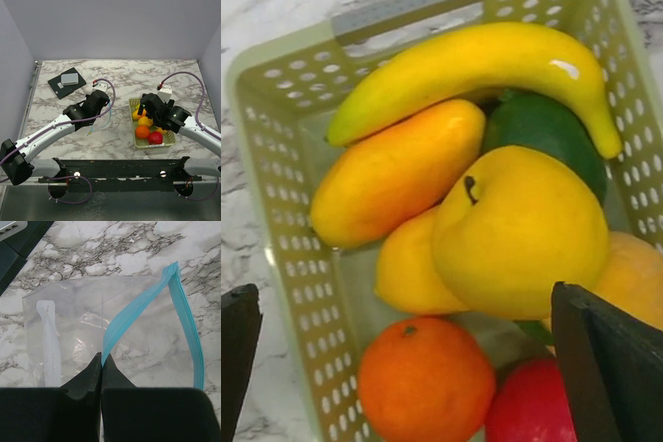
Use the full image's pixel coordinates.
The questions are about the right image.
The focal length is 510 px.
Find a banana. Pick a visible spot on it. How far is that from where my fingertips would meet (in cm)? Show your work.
Where the fingertips would meet: at (407, 300), depth: about 14.9 cm
Banana: at (476, 61), depth: about 26.5 cm
Forward = object depth - fingertip depth = 26.5 - 14.9 = 11.6 cm
Right of the fingertips: about 3.2 cm
Down from the fingertips: about -10.9 cm
Straight-line distance = sqrt(forward^2 + right^2 + down^2) = sqrt(11.6^2 + 3.2^2 + (-10.9)^2) = 16.2 cm
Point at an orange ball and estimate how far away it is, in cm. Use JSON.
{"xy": [427, 385], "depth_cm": 25.4}
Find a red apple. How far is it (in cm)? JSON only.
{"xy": [540, 430], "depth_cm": 25.1}
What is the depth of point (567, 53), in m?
0.259
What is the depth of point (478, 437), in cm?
32.1
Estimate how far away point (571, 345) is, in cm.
13.1
